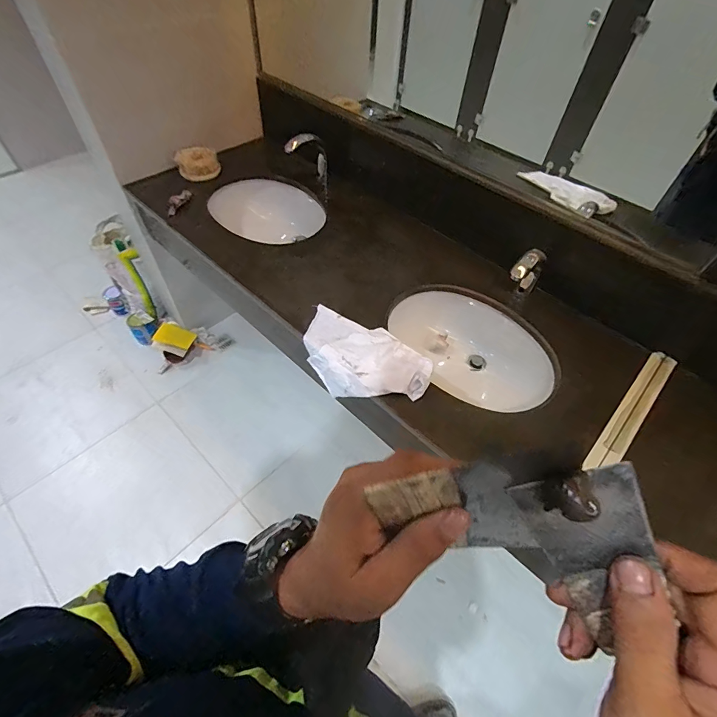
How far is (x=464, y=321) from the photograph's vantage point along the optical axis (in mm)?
1135

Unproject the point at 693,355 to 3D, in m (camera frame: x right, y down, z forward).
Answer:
(0.930, -0.009, 1.083)

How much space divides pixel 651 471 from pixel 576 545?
126.5cm

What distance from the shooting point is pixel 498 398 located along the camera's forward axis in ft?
3.766

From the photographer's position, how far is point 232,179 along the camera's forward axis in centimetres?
138.7

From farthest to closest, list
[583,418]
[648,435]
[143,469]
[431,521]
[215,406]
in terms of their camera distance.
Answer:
[215,406] > [143,469] > [648,435] > [583,418] > [431,521]

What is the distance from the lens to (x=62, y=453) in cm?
157.5

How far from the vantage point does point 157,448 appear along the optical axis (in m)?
1.673

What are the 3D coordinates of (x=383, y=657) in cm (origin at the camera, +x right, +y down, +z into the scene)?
(8.0, 94.5, 123.2)

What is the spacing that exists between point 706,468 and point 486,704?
0.947m

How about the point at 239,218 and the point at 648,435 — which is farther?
the point at 239,218

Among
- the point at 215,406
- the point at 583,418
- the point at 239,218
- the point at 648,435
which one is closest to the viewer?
the point at 583,418

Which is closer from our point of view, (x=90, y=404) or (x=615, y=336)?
(x=615, y=336)

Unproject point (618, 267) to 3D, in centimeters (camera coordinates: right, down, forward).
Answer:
(76.9, -26.8, 115.3)

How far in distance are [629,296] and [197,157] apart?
145.2 centimetres

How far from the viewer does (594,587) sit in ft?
0.631

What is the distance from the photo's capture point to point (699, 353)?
1.074 meters

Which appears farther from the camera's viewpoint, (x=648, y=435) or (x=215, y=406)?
(x=215, y=406)

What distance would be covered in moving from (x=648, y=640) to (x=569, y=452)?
71.7 cm

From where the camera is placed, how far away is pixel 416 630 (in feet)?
4.354

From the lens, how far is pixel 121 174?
1645mm

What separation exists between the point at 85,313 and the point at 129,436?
0.794m

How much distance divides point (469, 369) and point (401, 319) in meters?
0.256
